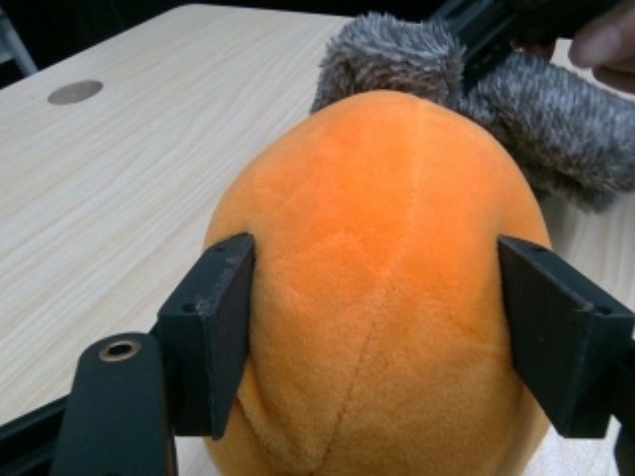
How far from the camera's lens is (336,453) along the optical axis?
0.08m

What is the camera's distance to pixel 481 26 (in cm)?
15.3

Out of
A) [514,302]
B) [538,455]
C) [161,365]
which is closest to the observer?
[161,365]

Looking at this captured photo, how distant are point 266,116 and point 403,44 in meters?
0.21

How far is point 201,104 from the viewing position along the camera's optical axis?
37.1 cm

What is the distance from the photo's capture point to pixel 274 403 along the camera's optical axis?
8.2cm

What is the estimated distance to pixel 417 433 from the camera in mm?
77

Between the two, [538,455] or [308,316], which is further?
[538,455]

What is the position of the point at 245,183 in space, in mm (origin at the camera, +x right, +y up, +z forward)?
(-18, 14, 108)

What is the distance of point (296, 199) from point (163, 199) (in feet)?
0.69

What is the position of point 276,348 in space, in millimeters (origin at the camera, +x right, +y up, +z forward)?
(-8, -21, 84)

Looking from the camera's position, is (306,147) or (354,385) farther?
(306,147)

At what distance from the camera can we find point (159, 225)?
263 millimetres

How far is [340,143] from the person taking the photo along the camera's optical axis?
9.4cm

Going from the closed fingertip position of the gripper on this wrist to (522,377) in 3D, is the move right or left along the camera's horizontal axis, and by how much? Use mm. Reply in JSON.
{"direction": "right", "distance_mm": 25}

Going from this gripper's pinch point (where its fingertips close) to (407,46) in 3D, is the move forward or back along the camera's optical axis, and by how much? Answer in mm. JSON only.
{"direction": "forward", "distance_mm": 36}

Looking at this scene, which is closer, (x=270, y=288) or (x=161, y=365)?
(x=161, y=365)

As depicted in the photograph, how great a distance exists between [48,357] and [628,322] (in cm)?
22.6

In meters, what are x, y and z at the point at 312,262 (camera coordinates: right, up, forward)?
(-0.001, -0.005, 0.085)

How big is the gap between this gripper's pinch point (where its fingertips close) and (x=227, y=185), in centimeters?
19.2

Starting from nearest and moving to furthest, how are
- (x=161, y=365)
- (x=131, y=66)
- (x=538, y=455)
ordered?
(x=161, y=365), (x=538, y=455), (x=131, y=66)

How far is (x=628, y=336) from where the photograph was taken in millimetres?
65

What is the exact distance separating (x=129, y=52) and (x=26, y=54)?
1.64 meters

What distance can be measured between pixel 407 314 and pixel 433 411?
18 mm

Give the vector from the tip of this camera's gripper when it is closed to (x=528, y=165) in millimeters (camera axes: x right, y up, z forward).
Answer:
(72, 37, 58)

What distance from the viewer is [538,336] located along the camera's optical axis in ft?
0.25

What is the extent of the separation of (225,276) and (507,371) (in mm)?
58
